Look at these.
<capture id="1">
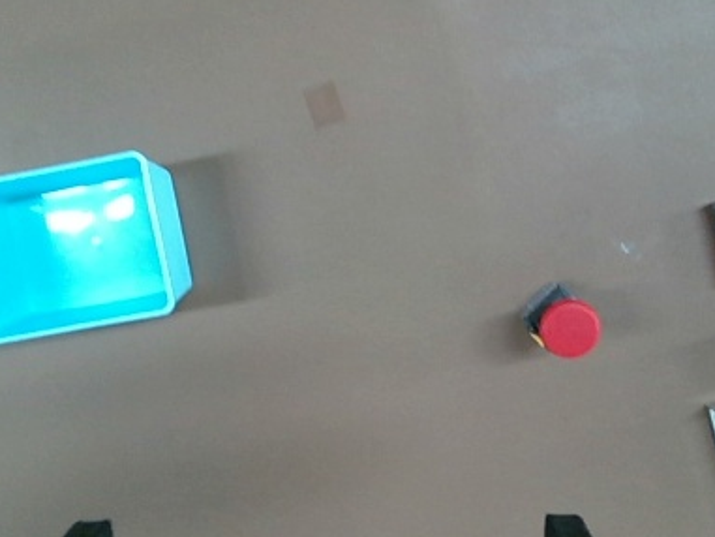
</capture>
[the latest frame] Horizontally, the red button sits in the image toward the right.
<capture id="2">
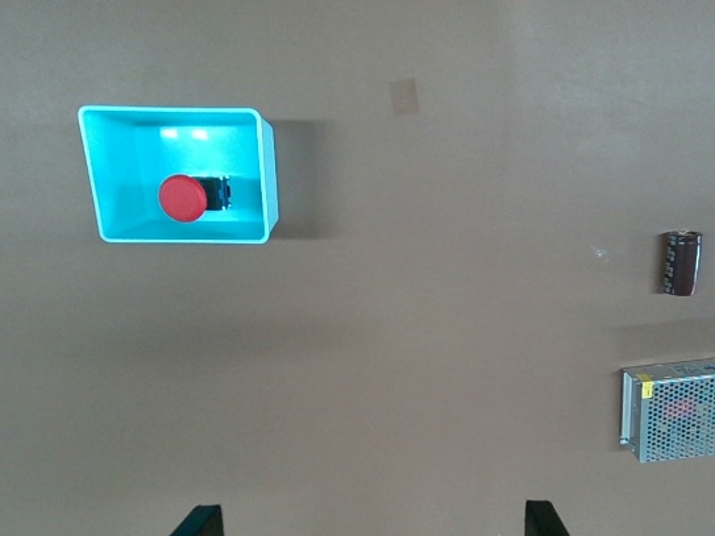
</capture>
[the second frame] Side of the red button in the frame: left.
